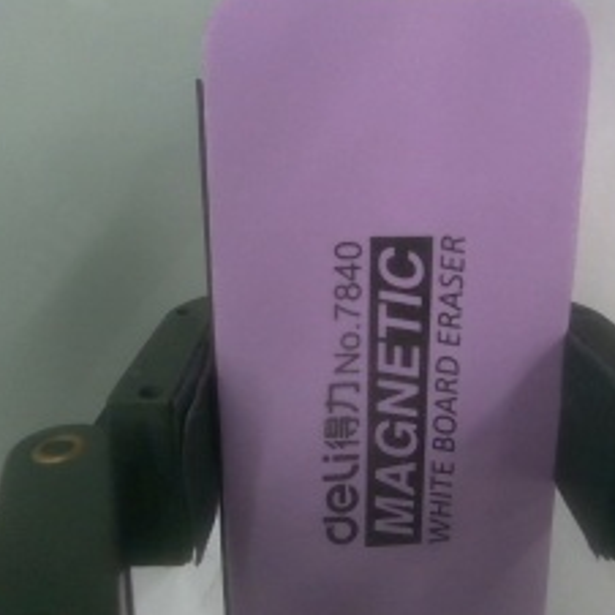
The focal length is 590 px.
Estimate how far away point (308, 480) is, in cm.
8.3
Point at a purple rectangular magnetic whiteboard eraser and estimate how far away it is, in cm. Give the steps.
Position in the image: (395, 91)
Opposite edges: (213, 304), (567, 304)
Apparent size = 567 - 213 = 354 px
Physical size ≈ 4.9 cm
Distance = focal length · physical size / apparent size = 590 · 4.9 / 354 = 8.2 cm
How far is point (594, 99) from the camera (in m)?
0.264
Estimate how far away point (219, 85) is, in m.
0.073
